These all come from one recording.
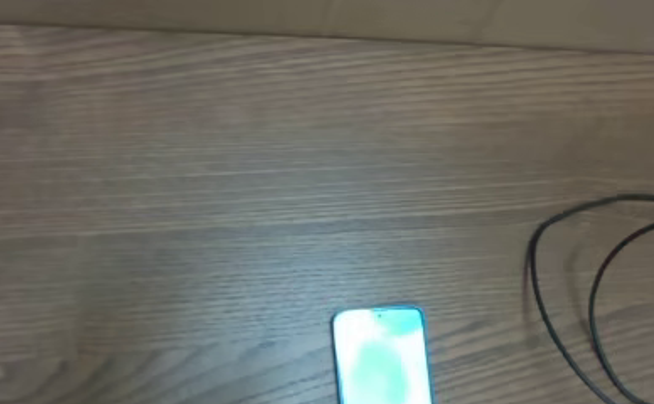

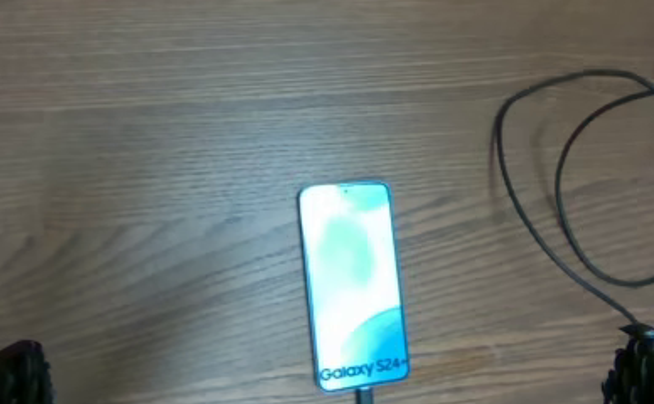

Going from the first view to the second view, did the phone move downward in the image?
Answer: no
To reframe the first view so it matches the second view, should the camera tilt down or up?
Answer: down
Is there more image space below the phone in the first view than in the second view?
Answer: no
